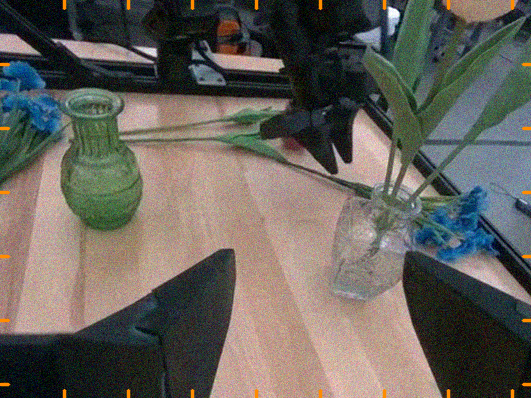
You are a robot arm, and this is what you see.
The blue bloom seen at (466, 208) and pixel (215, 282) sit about 45.9 cm from each other.
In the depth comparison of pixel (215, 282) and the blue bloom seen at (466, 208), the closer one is pixel (215, 282).
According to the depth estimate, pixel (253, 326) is 32.6 cm from the camera.
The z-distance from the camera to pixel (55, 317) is 30.2 cm.
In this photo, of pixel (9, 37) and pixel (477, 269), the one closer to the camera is pixel (477, 269).
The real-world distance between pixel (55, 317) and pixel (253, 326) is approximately 16.5 cm.
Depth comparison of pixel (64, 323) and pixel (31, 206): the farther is pixel (31, 206).
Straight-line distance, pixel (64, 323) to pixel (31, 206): 14.7 cm.
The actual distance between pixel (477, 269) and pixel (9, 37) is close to 81.1 cm.
